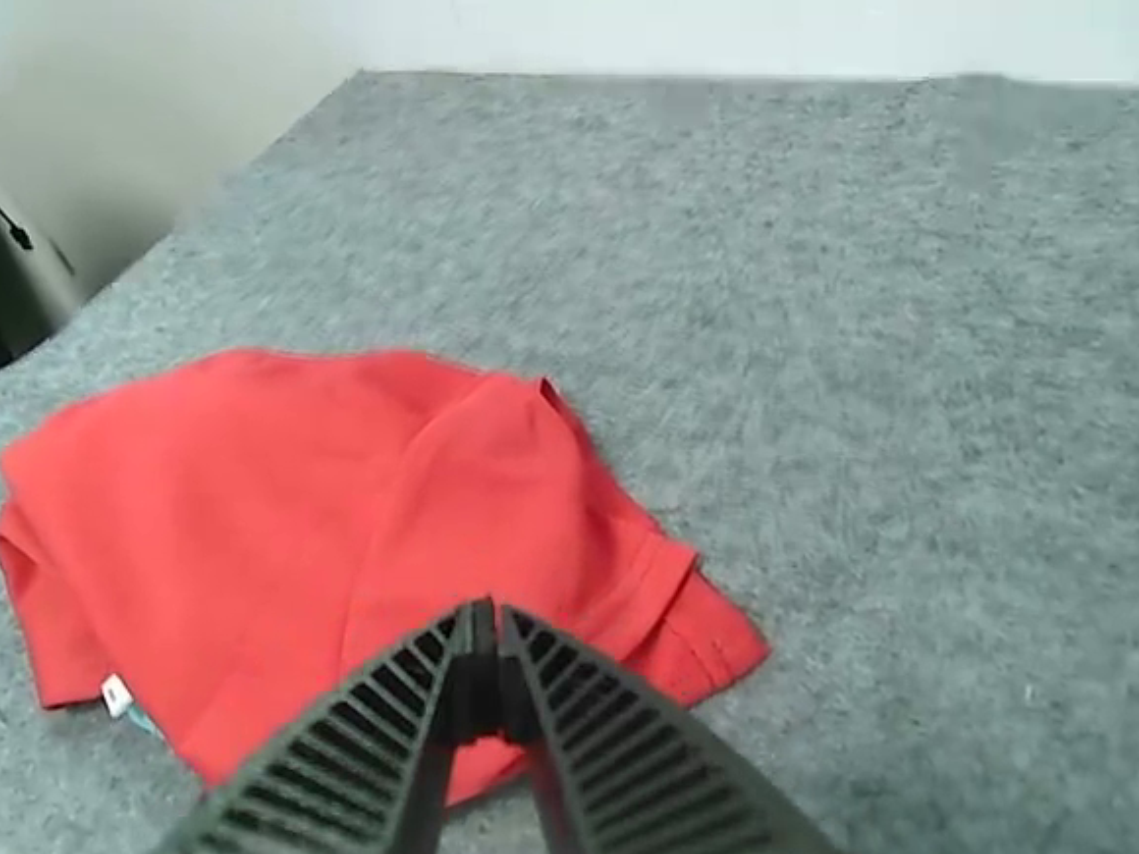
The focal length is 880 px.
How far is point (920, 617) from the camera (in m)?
0.248
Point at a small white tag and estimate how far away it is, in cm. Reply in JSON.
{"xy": [116, 697], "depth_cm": 26.5}
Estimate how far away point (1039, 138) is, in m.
0.383
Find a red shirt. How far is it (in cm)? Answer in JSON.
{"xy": [240, 521], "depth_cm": 26.2}
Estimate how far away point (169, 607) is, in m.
0.253
